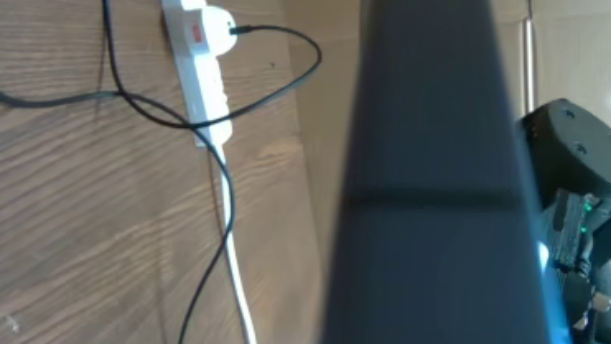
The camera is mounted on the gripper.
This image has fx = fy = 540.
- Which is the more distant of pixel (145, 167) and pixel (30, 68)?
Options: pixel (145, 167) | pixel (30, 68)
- pixel (145, 167)
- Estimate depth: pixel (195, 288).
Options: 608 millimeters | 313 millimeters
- 608 millimeters
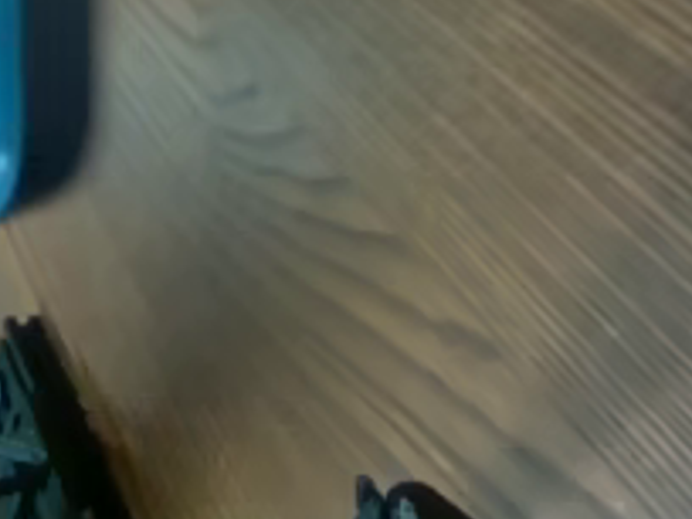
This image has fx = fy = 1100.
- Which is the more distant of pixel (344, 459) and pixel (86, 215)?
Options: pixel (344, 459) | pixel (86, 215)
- pixel (86, 215)
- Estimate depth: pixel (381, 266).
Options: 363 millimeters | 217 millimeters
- 363 millimeters
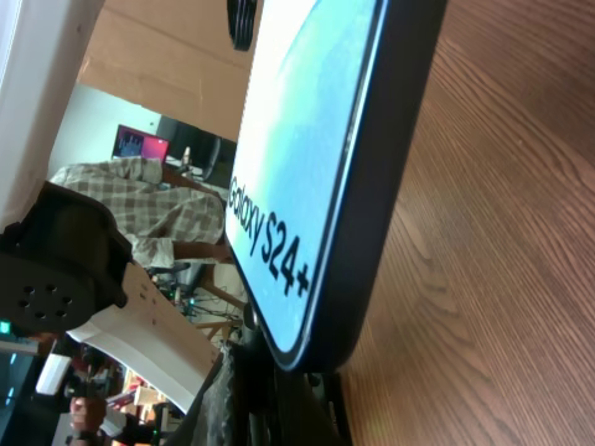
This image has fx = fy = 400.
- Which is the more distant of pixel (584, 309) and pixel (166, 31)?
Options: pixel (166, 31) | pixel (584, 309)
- pixel (166, 31)
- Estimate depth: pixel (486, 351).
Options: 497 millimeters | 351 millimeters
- 351 millimeters
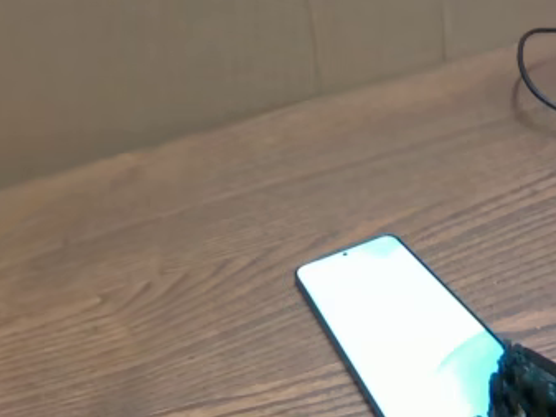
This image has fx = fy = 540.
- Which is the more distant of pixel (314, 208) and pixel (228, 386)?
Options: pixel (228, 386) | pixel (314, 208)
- pixel (314, 208)
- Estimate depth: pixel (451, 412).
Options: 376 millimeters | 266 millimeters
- 266 millimeters
